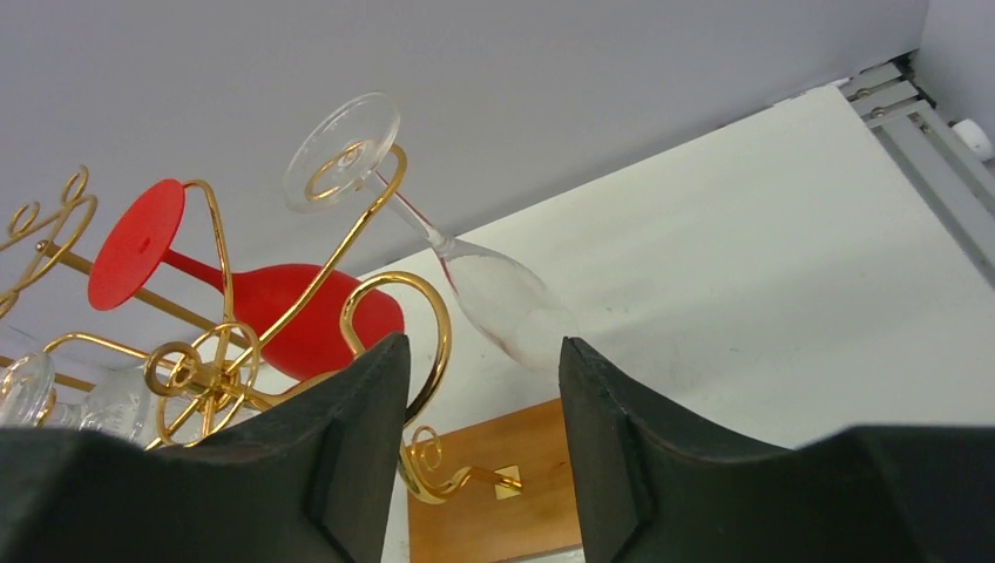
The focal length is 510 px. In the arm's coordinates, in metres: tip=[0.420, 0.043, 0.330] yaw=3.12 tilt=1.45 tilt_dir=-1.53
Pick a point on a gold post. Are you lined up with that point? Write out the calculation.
Gold post: at (74, 260)
Where the gripper would land if lowered straight down: (684, 501)
Error right in the picture ≈ -0.352 m
Error up in the picture ≈ 0.147 m
Picture right, in the arm's axes = (cos(yaw), sin(yaw)) = (cos(3.12), sin(3.12)) = (-1.000, 0.022)
Picture up, in the arm's axes = (-sin(yaw), cos(yaw)) = (-0.022, -1.000)
Move = error right × picture right + error up × picture up = -0.352 × (-1.000, 0.022) + 0.147 × (-0.022, -1.000) = (0.349, -0.155) m
Goal = tip + move = (0.420, 0.043) + (0.349, -0.155) = (0.769, -0.112) m
Length of the move = √(0.349² + (-0.155)²) = 0.382 m
Lined up (within 0.02 m)? 0.382 ≥ 0.02, so no
